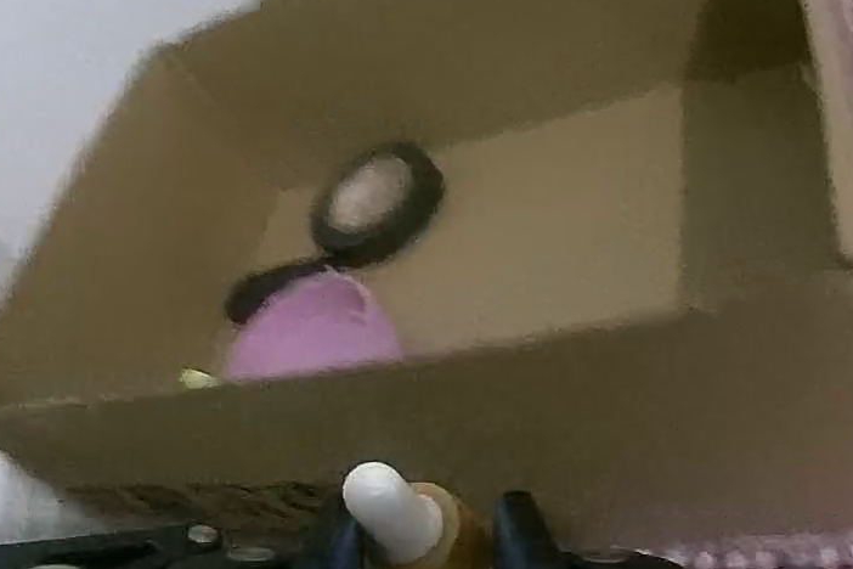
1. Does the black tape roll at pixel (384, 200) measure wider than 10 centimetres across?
No
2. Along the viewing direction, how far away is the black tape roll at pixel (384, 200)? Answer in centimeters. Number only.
40.6
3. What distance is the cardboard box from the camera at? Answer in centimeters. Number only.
33.6
